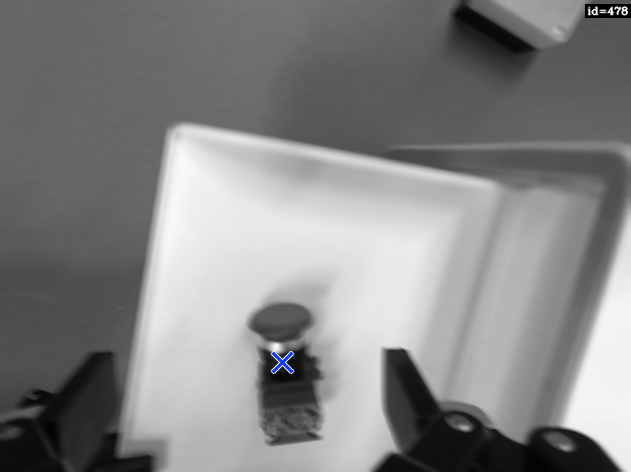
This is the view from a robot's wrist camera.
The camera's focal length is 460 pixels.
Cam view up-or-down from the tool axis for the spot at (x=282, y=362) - down
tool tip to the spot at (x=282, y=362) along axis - 9.0 centimeters
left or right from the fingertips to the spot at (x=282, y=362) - right
